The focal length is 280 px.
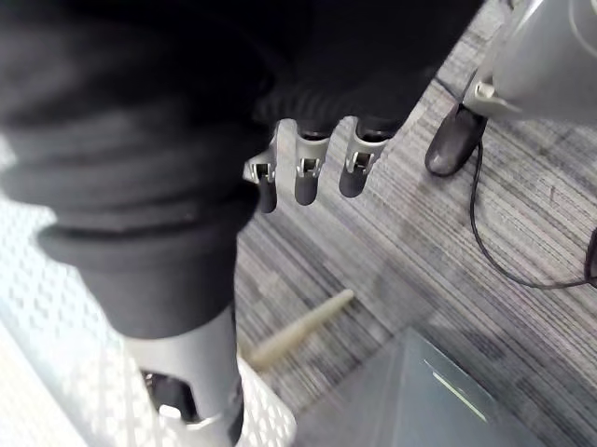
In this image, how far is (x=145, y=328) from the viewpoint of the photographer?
0.062m

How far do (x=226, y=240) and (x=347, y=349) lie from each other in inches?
26.00

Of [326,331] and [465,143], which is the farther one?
[326,331]

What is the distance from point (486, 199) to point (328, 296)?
369 mm

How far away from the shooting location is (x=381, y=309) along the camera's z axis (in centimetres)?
60.8

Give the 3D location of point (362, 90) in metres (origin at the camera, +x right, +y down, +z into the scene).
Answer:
(0.019, -0.038, 0.074)

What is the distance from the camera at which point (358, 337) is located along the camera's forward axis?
0.634 m

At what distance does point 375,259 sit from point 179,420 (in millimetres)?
568

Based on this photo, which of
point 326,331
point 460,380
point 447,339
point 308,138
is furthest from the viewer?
point 326,331

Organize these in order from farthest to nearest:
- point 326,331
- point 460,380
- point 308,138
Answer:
point 326,331 > point 460,380 > point 308,138

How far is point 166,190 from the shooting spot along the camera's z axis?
49mm

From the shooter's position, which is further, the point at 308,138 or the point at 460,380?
the point at 460,380

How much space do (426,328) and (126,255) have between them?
24.88 inches

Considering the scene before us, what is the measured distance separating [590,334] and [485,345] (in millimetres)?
160

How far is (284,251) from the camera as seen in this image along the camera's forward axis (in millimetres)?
691

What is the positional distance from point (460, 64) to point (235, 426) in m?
0.648

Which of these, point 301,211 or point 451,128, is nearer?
point 451,128

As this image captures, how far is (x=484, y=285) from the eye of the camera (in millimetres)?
525

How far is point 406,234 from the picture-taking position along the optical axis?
574 millimetres

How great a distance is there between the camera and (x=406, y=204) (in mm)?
569

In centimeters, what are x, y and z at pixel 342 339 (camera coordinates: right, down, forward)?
(12.2, 24.3, 65.0)

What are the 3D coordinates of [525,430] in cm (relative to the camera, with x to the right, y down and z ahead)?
(41.3, 34.4, 48.0)

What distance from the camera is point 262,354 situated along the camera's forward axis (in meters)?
0.348
